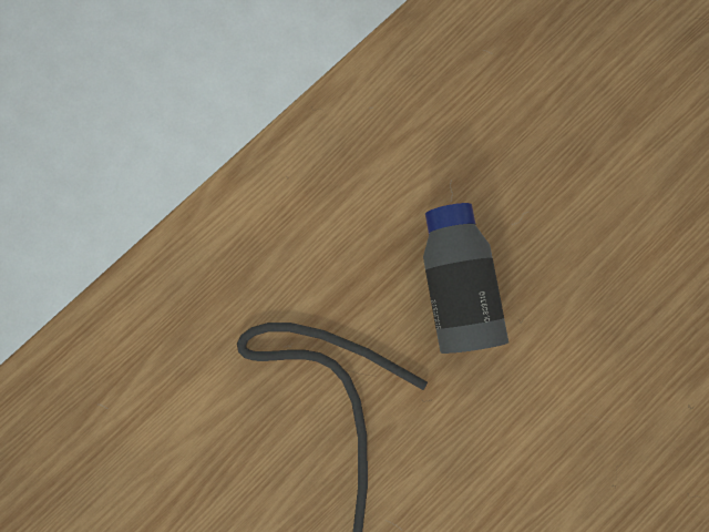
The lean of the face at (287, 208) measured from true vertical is 90°.
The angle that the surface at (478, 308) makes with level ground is 5°.
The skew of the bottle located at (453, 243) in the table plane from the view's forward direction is 9°.
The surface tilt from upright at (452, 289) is 60°.
